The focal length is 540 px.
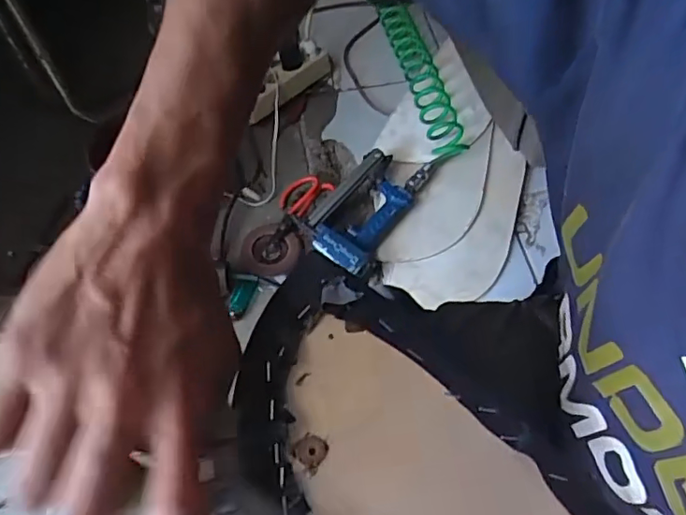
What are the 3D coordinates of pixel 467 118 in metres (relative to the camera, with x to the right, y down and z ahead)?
(0.220, -0.246, 0.945)

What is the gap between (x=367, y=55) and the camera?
1.063 metres

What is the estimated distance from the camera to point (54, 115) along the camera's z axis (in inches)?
42.13

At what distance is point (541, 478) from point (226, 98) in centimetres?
26.2

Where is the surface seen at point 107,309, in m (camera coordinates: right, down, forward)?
(-0.099, 0.022, 0.228)

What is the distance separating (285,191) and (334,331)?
24.59 inches

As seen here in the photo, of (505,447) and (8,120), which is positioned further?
(8,120)

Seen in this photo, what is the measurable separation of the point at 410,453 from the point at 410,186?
1.986ft

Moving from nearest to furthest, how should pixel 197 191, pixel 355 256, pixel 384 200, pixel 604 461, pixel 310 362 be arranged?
pixel 197 191 < pixel 310 362 < pixel 604 461 < pixel 355 256 < pixel 384 200

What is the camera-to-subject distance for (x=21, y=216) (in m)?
1.151

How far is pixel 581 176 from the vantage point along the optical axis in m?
0.306

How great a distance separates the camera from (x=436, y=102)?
904 mm

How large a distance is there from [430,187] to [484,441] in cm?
60.6

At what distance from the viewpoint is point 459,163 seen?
2.883 ft

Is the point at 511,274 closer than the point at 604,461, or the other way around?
the point at 604,461

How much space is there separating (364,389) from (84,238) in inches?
6.21

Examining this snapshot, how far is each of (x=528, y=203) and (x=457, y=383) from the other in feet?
2.063

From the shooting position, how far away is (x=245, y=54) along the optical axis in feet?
0.881

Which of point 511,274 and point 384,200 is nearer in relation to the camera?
point 511,274

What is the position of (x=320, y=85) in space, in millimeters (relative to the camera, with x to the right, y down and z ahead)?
(-42, -323, 1008)

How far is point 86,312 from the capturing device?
22.5 cm

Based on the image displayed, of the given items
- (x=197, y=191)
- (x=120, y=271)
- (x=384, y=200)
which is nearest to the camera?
(x=120, y=271)

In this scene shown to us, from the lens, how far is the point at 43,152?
110.8 centimetres
